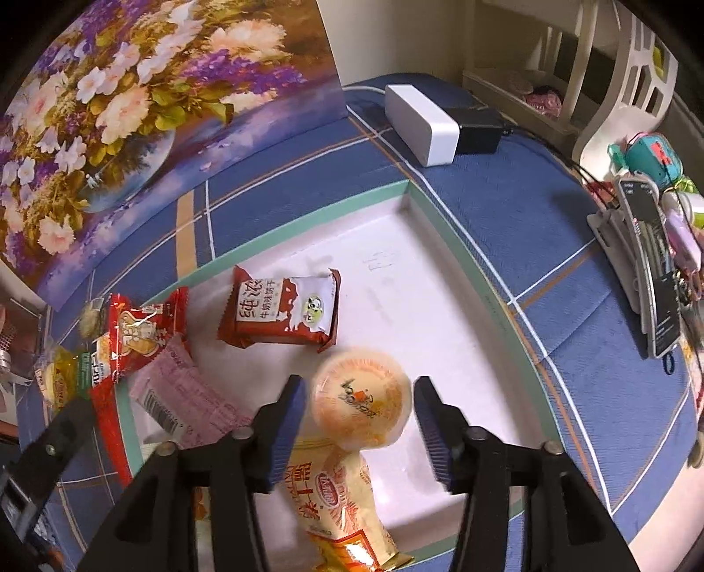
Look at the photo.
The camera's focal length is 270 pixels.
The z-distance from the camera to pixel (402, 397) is 0.108 metres.
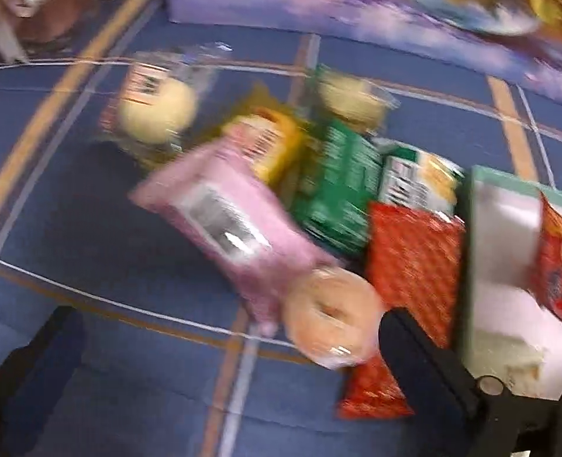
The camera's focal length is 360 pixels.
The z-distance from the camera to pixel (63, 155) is 0.250 metres.
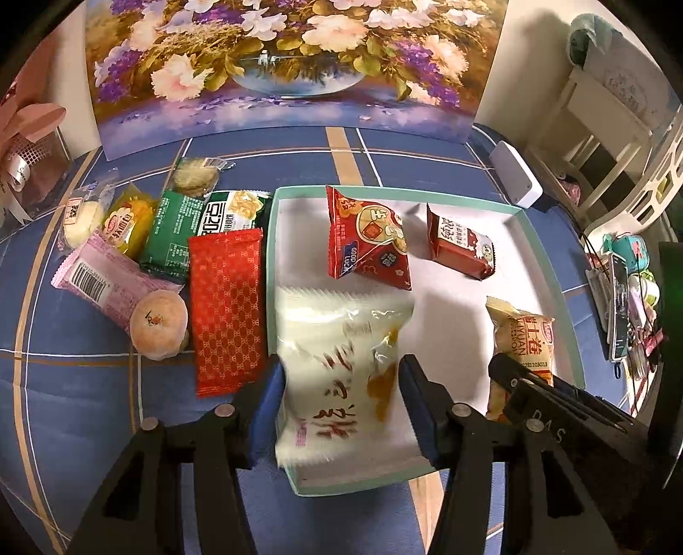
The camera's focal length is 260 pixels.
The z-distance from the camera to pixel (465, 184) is 0.304 metres.
